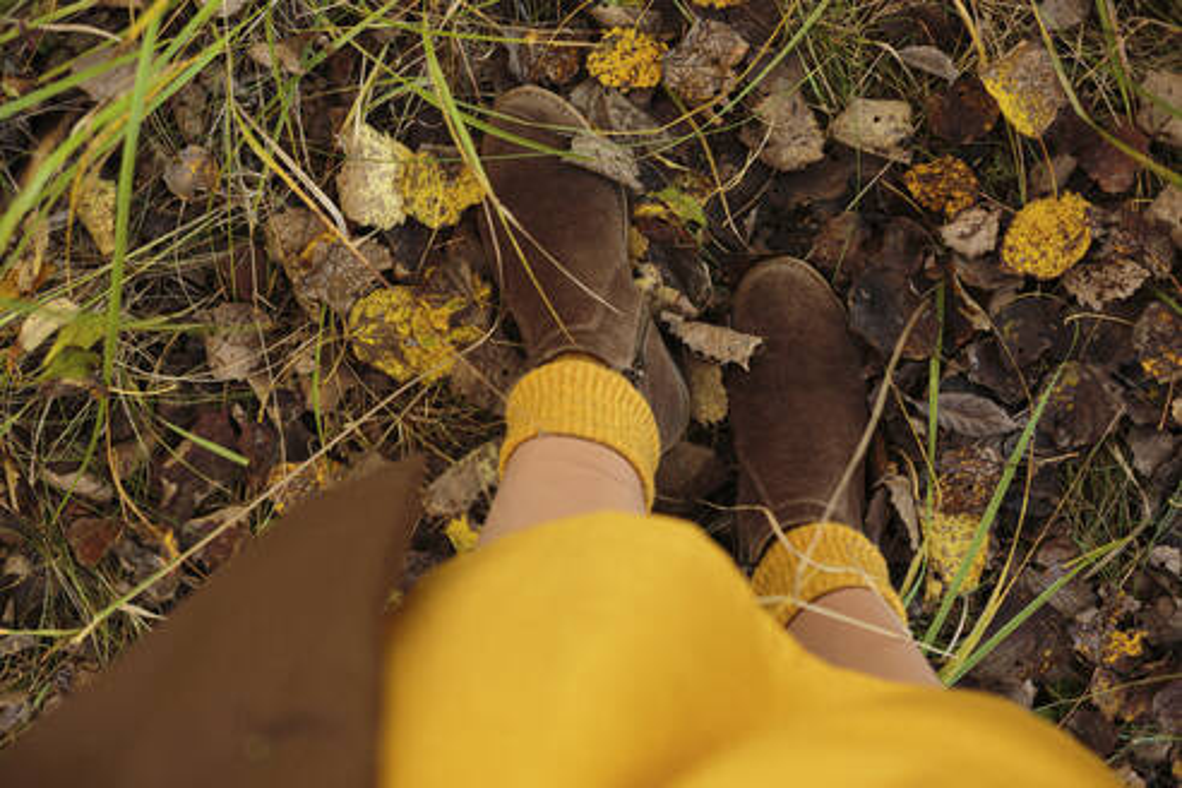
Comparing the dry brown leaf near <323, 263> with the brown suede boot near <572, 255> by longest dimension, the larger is the brown suede boot.
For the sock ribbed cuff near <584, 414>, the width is 0.095 m.
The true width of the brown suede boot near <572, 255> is 0.092 m.
